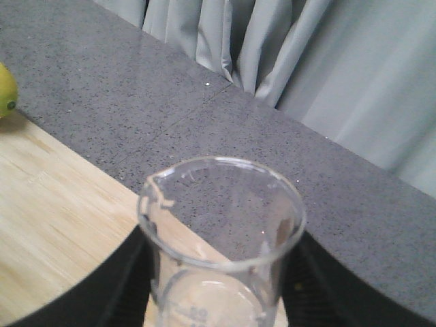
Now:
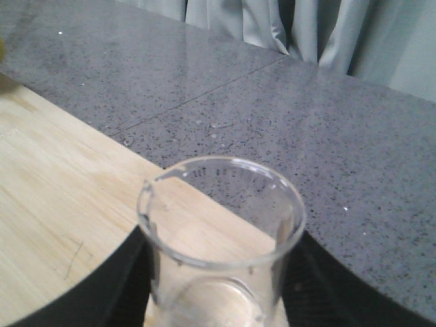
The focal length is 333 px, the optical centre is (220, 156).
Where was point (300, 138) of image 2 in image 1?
hidden
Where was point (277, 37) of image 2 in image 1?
[226, 67]
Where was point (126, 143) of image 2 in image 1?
[121, 177]
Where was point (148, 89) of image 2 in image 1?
[126, 119]
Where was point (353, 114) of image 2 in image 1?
[277, 151]
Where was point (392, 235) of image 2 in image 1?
hidden
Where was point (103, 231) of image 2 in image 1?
hidden
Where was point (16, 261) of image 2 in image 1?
hidden
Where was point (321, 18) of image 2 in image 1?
[261, 62]
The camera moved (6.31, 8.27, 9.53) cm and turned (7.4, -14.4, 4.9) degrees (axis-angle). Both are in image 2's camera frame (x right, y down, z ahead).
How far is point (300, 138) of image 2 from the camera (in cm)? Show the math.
Same point in image 1: hidden, so can't triangulate
Estimated depth ≈ 29.3 cm
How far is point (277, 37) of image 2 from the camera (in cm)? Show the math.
Same point in image 1: (226, 67)
Lens distortion: small
Without the rotation = (226, 67) rotated by (-7.4, 14.4, -4.9) degrees = (305, 106)
Disparity in y = 106 − 37 = 69 px
Pixels from centre = 106 − 156 = -50 px
Depth = (focal length × move down − pixels from centre × move ahead) ÷ disparity = (333 × 8.27 − (-50) × 9.53) ÷ 69 = (2753.91 − (-476.5)) ÷ 69 = 3230.41 ÷ 69 = 46.8 cm
